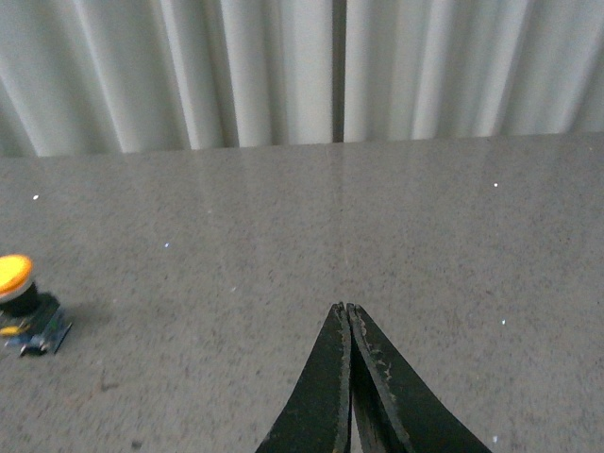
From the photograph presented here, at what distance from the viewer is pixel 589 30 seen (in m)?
0.56

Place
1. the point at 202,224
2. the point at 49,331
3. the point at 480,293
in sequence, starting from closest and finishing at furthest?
the point at 49,331 → the point at 480,293 → the point at 202,224

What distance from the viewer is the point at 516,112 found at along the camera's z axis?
24.98 inches

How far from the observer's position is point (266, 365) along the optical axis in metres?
0.28

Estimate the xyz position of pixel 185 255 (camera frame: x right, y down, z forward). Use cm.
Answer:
(-12.0, 2.5, 38.5)

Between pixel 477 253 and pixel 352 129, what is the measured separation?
31.8 cm

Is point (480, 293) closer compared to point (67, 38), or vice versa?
point (480, 293)

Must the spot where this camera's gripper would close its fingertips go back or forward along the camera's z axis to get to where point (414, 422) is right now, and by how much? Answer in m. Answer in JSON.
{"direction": "back", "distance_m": 0.040}

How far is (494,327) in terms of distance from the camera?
0.30 m

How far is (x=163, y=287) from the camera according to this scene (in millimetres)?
347

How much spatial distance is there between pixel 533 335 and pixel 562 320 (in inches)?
1.36

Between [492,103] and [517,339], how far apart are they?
0.45 m

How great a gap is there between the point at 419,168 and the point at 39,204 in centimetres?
51.6

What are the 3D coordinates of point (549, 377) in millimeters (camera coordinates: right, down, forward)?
(176, 104, 265)

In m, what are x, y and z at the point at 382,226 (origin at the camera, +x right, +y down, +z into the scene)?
(0.090, -0.006, 0.422)

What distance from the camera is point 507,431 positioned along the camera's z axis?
0.23 meters

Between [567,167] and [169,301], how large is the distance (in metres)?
0.56

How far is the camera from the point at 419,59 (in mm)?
571

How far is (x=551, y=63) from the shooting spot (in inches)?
23.15

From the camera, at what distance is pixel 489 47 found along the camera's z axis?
0.57 m

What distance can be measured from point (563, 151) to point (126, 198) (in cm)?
65.2

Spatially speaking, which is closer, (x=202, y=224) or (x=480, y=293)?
(x=480, y=293)

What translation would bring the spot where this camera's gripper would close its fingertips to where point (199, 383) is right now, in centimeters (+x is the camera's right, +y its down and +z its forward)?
(-8.1, 8.6, 16.5)

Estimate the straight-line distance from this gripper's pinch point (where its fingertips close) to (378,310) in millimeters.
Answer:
230

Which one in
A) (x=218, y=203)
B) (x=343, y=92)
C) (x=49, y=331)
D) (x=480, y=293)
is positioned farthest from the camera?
(x=343, y=92)

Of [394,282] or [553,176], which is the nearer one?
[394,282]

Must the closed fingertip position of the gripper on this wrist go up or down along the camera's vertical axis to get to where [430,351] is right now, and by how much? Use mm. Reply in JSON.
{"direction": "down", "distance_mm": 69}
